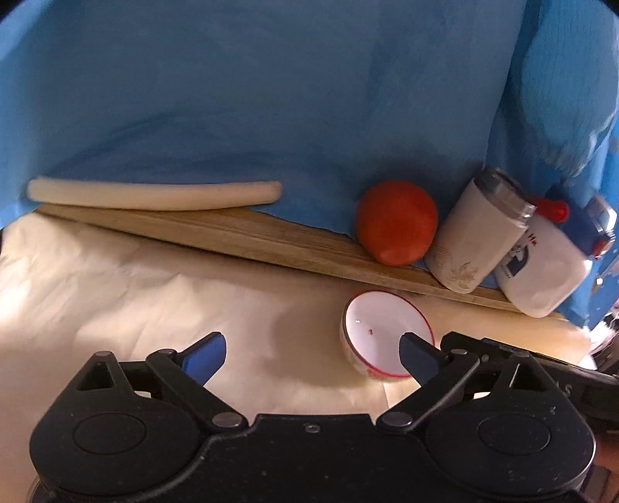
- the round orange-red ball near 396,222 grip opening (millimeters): 68
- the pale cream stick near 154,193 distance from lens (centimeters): 19.3
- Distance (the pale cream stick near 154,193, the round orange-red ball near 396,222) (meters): 0.187
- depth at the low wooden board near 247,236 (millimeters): 219
